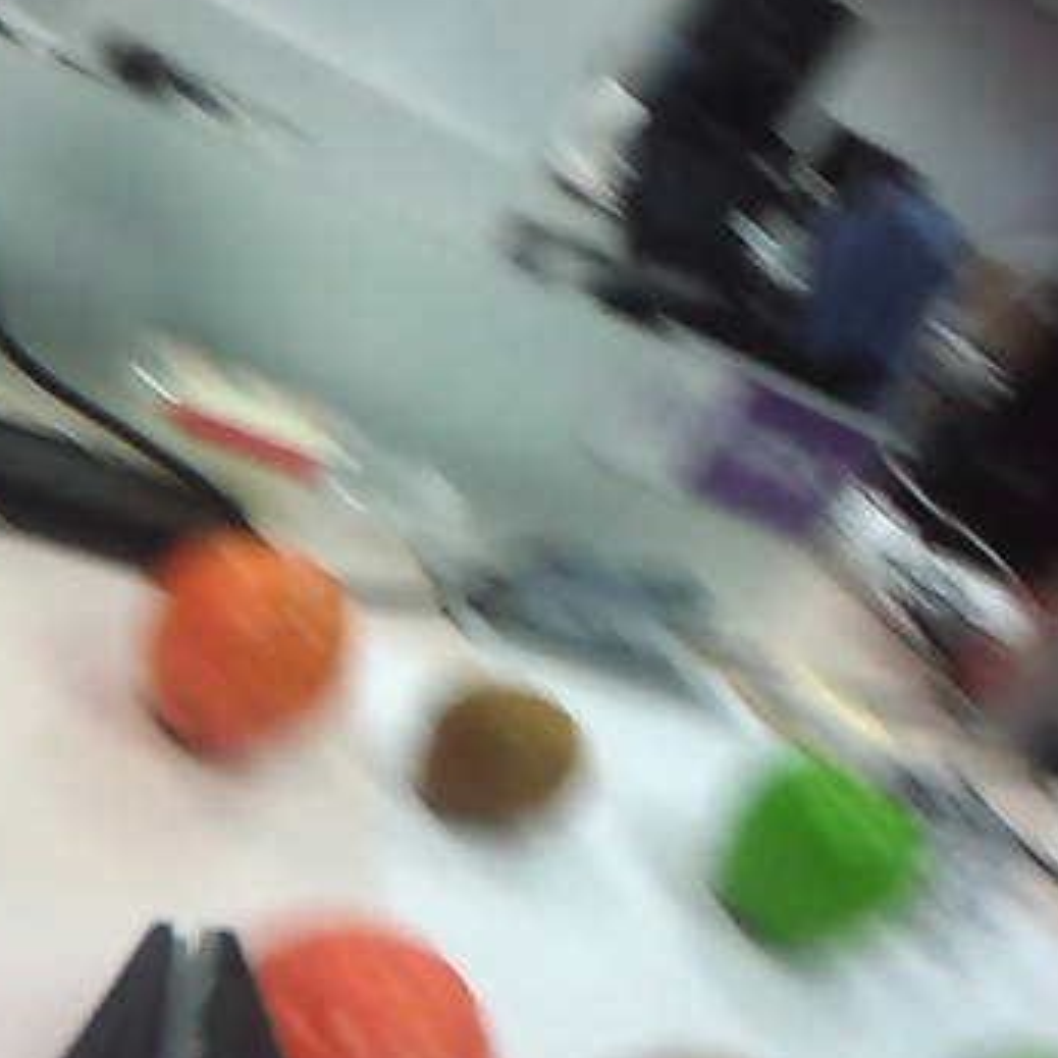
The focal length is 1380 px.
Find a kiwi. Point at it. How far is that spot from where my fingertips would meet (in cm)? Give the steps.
Where the fingertips would meet: pixel (189, 951), depth ≈ 9.5 cm
Kiwi: pixel (499, 756), depth ≈ 51.2 cm
Ahead = object depth - fingertip depth = 51.2 - 9.5 = 41.7 cm
Right of the fingertips ≈ 7.3 cm
Down from the fingertips ≈ 9.6 cm
Total distance = √(ahead² + right² + down²) = √(41.7² + 7.3² + 9.6²) = 43.4 cm
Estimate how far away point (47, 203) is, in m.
0.660
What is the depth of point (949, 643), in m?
1.084
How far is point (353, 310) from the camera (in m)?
0.720
